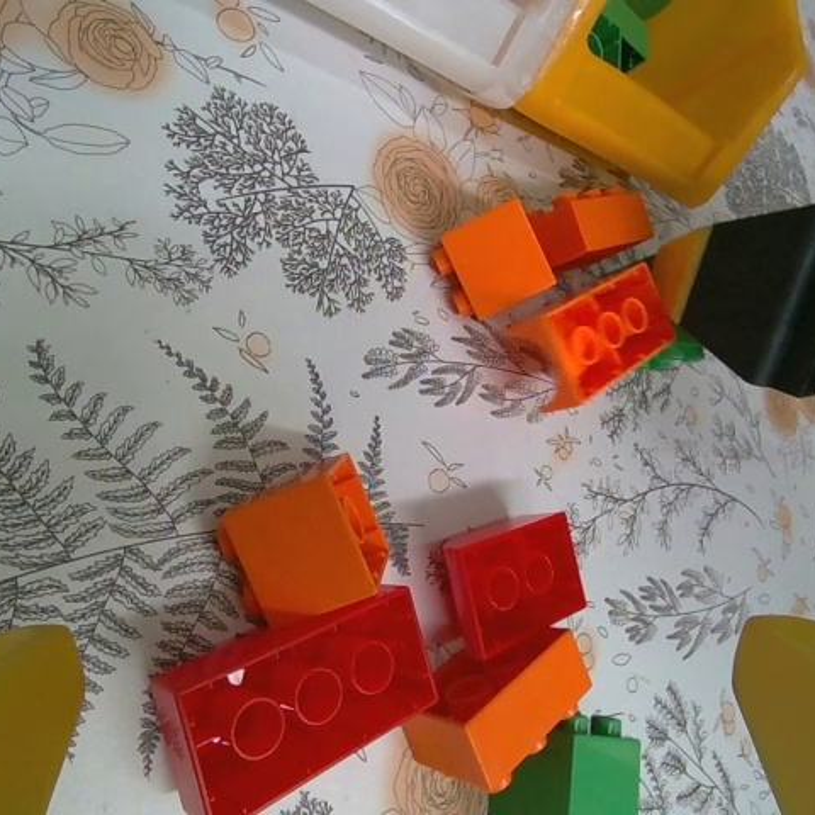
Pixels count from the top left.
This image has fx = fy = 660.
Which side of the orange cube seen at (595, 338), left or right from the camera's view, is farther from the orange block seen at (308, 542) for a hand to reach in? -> right
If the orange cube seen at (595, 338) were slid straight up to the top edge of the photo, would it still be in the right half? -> yes
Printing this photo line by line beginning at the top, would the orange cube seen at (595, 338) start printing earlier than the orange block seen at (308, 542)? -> yes
